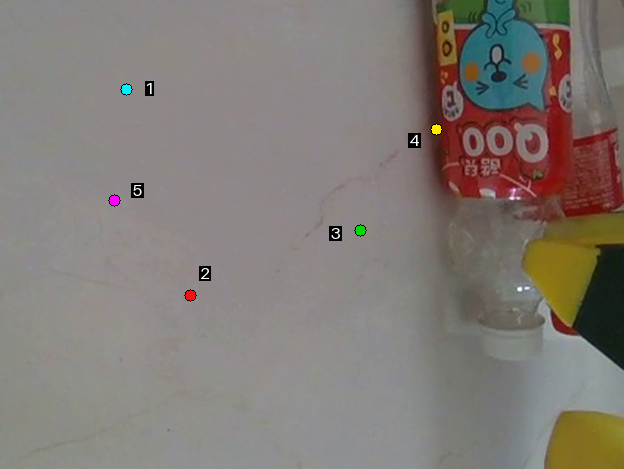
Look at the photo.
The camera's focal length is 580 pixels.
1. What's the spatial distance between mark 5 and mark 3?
Best guess: 12.3 cm.
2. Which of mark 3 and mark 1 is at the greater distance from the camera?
That would be mark 3.
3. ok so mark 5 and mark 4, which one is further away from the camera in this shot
Mark 4 is the farther one.
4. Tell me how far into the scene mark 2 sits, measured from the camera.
Maybe 18.9 cm.
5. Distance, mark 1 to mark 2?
Estimated: 6.8 cm.
